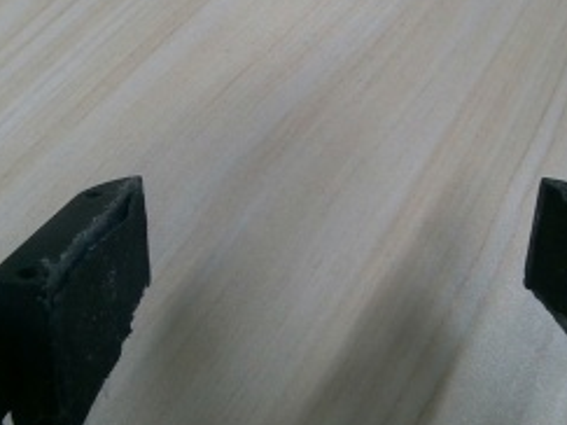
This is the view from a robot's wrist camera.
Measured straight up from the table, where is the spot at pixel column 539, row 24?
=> roughly 0.0 cm
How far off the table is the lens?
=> roughly 11.8 cm
